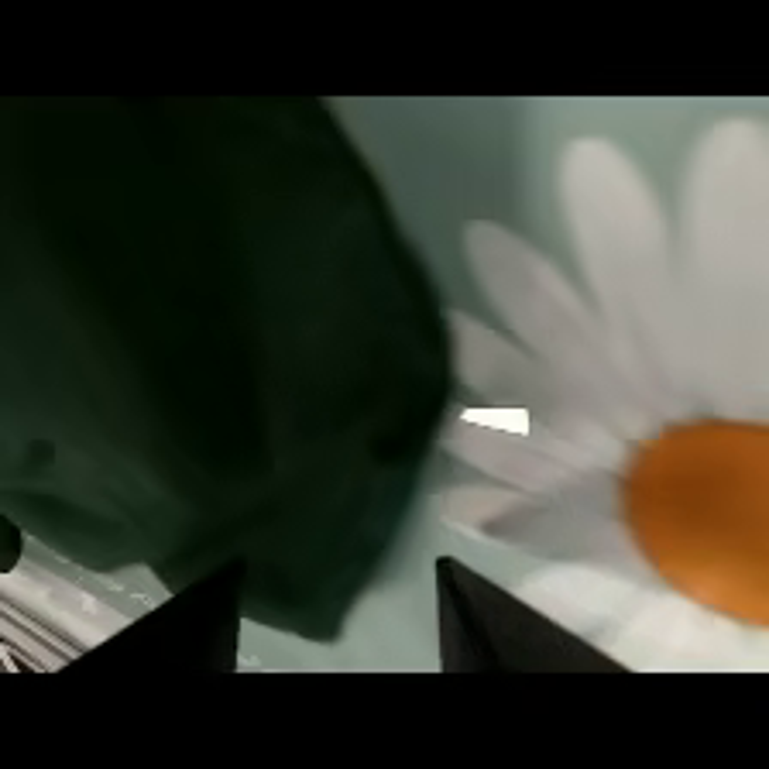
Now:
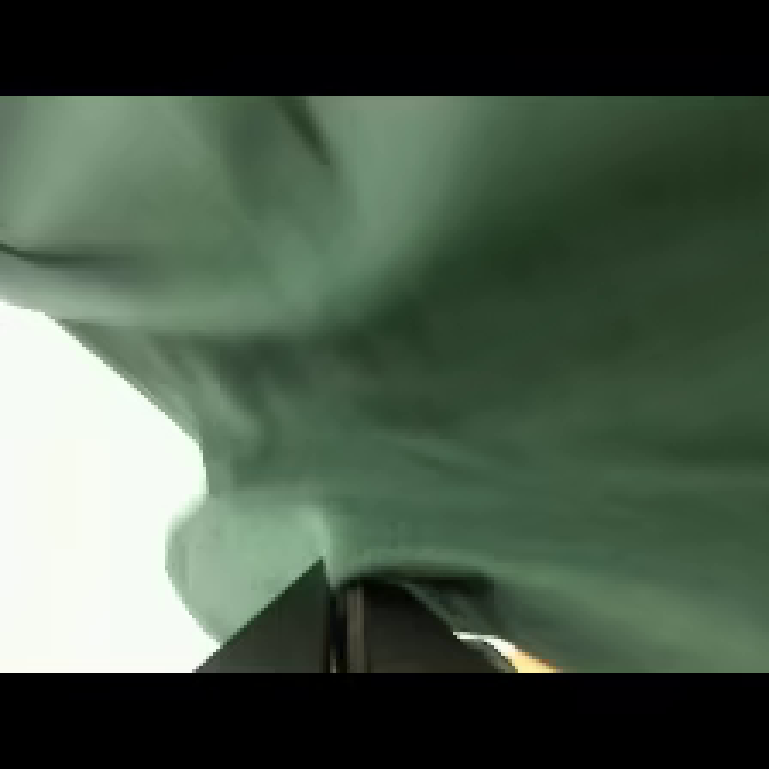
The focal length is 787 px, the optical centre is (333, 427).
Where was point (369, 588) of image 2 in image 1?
on the gripper
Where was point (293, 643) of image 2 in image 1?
on the gripper
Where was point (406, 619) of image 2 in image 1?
on the gripper
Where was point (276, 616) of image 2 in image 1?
on the gripper
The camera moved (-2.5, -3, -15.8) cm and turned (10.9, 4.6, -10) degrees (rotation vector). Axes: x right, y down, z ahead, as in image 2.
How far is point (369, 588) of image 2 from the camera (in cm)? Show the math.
Same point in image 1: it moves with the camera, so can't triangulate
Depth by eye: about 17.2 cm
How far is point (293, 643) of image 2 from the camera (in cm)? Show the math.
Same point in image 1: it moves with the camera, so can't triangulate
Depth by eye: about 14.1 cm
